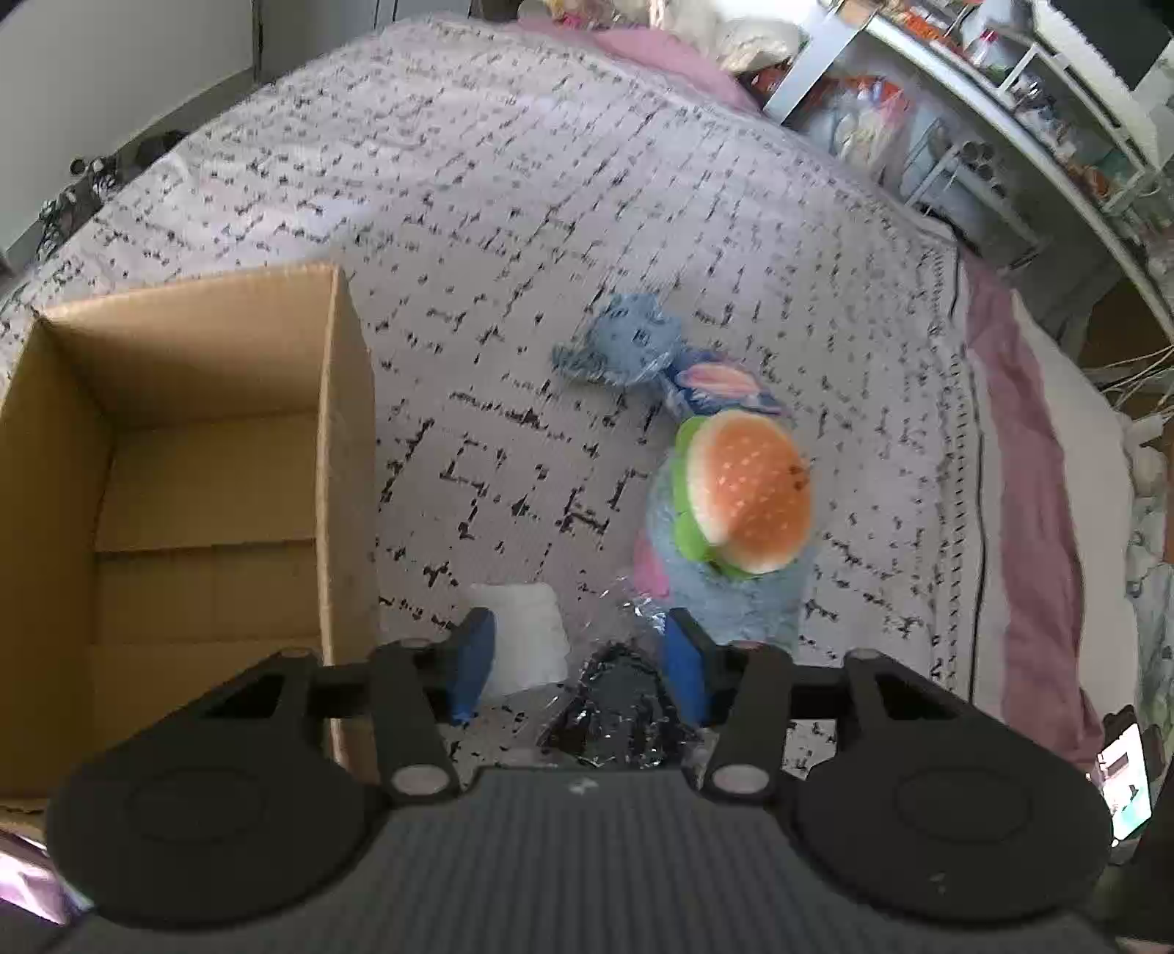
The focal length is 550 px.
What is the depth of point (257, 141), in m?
0.32
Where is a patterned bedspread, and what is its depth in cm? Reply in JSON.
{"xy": [486, 180], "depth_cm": 35.2}
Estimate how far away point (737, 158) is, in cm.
45.8
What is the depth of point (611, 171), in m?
0.40
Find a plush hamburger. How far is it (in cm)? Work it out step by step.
Pixel: (739, 472)
Endpoints: (740, 410), (744, 575)
Apparent size = sqrt((744 - 740)^2 + (575 - 410)^2) = 165 px
Actual size: about 5.8 cm
Distance from the camera = focal length * actual size / apparent size = 550 * 5.8 / 165 = 19.3 cm
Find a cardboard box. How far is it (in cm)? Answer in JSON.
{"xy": [189, 432], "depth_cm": 22.0}
